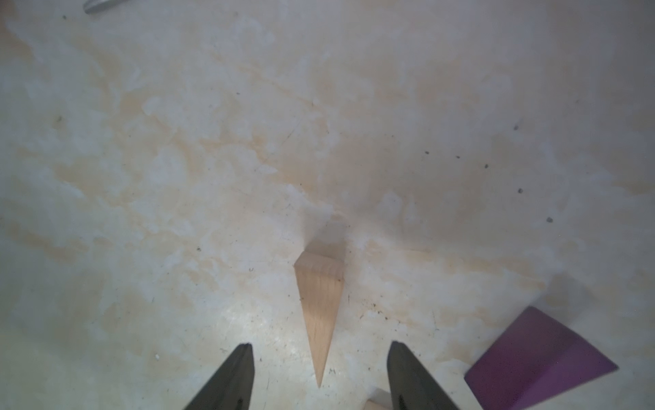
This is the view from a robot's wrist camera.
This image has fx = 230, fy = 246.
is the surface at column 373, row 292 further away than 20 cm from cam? no
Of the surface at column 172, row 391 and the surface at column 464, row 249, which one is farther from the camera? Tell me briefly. I'd go with the surface at column 172, row 391.
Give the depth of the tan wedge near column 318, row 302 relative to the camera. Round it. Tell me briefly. Approximately 12 cm.
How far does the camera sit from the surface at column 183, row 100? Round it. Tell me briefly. The depth is 14 cm.
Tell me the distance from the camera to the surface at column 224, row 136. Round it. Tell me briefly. The surface at column 224, row 136 sits about 14 cm away.
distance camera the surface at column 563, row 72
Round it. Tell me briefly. Around 12 cm.
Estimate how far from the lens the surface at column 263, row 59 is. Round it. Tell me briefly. That's 14 cm.
